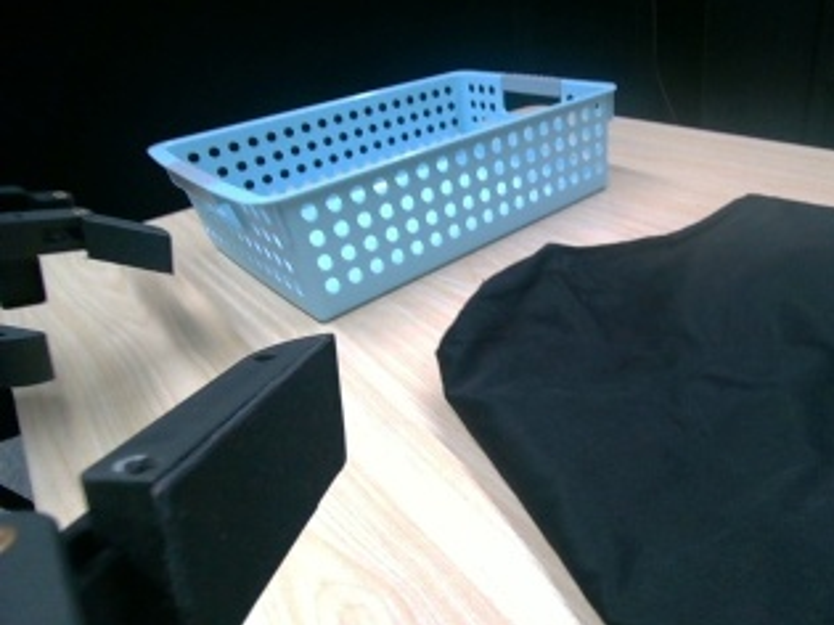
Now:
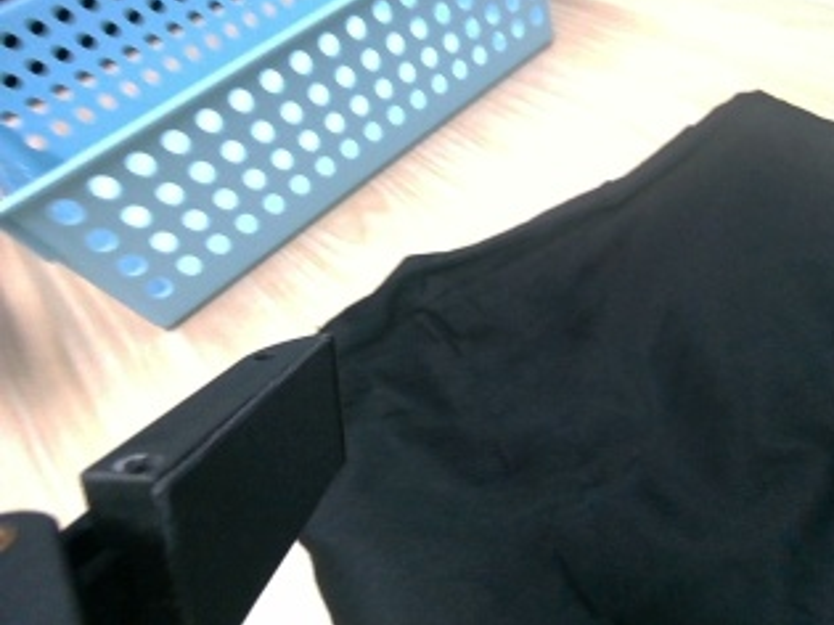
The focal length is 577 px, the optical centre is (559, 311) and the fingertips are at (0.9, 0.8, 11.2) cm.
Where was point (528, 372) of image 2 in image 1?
[624, 316]
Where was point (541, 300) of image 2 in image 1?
[632, 282]
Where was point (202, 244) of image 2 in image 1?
[368, 262]
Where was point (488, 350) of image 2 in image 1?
[599, 302]
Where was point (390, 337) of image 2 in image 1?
[535, 287]
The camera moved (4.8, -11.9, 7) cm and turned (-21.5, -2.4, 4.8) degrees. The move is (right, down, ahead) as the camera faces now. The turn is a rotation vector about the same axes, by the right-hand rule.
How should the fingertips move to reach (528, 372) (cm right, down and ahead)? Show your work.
Same point in image 1: (624, 316)
Lens distortion: small
With the camera's turn undone = (624, 316) rotated by (21.5, 2.4, -4.8) degrees = (645, 82)
Parallax in y = 82 - 372 = -290 px
Pixels from centre = 82 - 311 = -229 px
Depth = (focal length * move down - pixels from centre * move ahead) / parallax = (577 * (-11.9) - (-229) * 7) / (-290) = (-6866.3 - (-1603)) / (-290) = -5263.3 / (-290) = 18.1 cm
Right of the camera = (x - centre x) * depth / focal length = (528 - 559) * 18.1 / 577 = -1.0 cm
Down from the camera = (y - centre y) * depth / focal length = (372 - 311) * 18.1 / 577 = 1.9 cm
Offset = (right, down, depth) - fingertips = (-1.0, 1.9, 18.1) - (0.9, 0.8, 11.2) = (-1.9, 1.1, 6.9) cm
Would the fingertips close on that exact spot? no
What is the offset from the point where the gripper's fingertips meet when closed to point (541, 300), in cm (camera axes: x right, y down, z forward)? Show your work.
Same point in image 1: (632, 282)
Lens distortion: small
With the camera's turn undone = (632, 282) rotated by (21.5, 2.4, -4.8) degrees = (653, 41)
Parallax in y = 41 - 300 = -259 px
Pixels from centre = 41 - 311 = -270 px
Depth = (focal length * move down - pixels from centre * move ahead) / parallax = (577 * (-11.9) - (-270) * 7) / (-259) = (-6866.3 - (-1890)) / (-259) = -4976.3 / (-259) = 19.2 cm
Right of the camera = (x - centre x) * depth / focal length = (541 - 559) * 19.2 / 577 = -0.6 cm
Down from the camera = (y - centre y) * depth / focal length = (300 - 311) * 19.2 / 577 = -0.4 cm
Offset = (right, down, depth) - fingertips = (-0.6, -0.4, 19.2) - (0.9, 0.8, 11.2) = (-1.5, -1.2, 8.0) cm
Would the fingertips close on that exact spot? no
